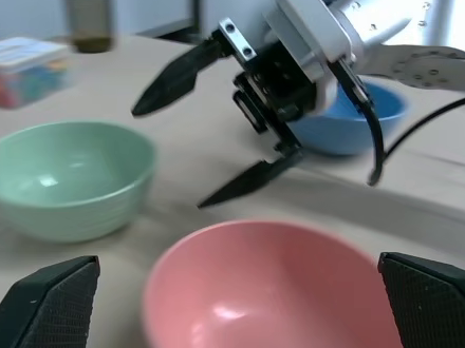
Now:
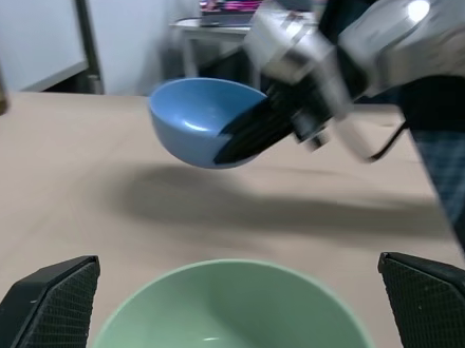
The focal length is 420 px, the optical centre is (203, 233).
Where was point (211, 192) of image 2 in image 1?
hidden
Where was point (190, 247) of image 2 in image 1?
[264, 204]
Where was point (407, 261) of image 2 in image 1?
on the gripper
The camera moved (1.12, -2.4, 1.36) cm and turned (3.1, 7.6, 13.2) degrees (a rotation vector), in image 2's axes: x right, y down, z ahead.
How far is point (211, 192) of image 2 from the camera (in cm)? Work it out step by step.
In image 1: hidden, so can't triangulate
Depth ≈ 44.1 cm
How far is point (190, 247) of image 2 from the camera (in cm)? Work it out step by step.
In image 1: (264, 204)
Lens distortion: small
With the camera's turn undone = (264, 204) rotated by (-3.1, -7.6, -13.2) degrees = (203, 220)
Shift in y = 220 - 247 = -27 px
Pixels from centre = 220 - 233 = -13 px
Depth = (focal length * move down - pixels from centre * move ahead) / shift = (420 * (-2.4) - (-13) * 1.36) / (-27) = (-1008 - (-17.68)) / (-27) = -990.32 / (-27) = 36.7 cm
